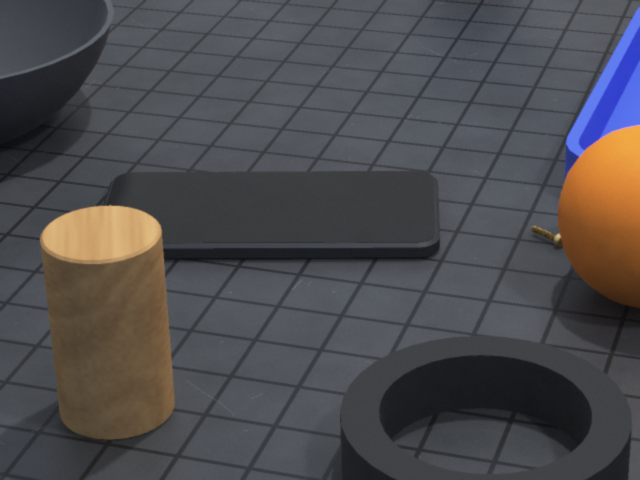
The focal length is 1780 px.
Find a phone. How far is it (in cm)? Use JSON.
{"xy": [287, 213], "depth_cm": 81.1}
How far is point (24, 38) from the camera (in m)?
0.97
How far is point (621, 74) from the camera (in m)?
0.92
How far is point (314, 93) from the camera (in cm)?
95.0
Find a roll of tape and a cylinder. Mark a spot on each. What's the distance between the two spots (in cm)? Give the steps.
Roll of tape: at (484, 385), depth: about 67.7 cm
Cylinder: at (108, 321), depth: about 64.4 cm
Offset across the image: about 14.1 cm
Depth offset = 67.7 - 64.4 = 3.3 cm
Total distance = sqrt(offset across the image^2 + depth offset^2) = sqrt(14.1^2 + 3.3^2) = 14.5 cm
